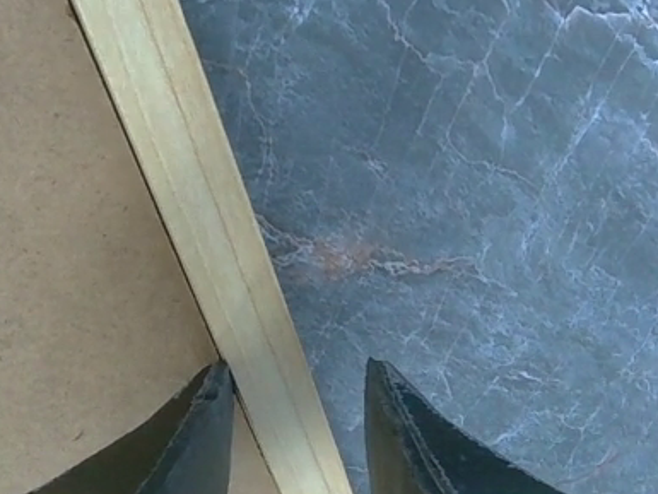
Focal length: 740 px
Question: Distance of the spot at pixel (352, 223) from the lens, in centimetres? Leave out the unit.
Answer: 16.2

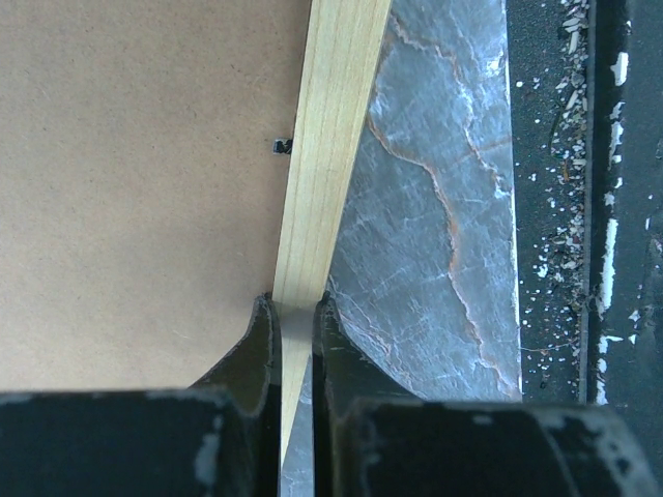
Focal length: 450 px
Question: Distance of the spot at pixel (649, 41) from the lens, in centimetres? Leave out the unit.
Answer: 9.7

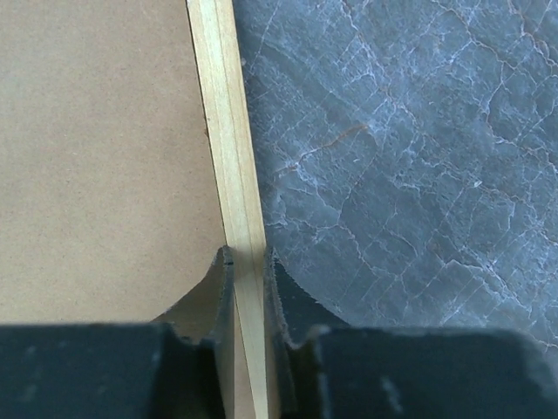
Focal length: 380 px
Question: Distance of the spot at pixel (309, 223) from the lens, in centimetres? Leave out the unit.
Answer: 16.4

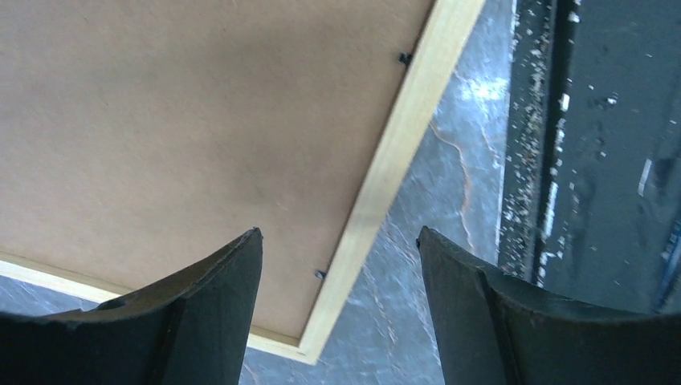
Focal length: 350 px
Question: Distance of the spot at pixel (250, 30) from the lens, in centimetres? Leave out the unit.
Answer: 14.0

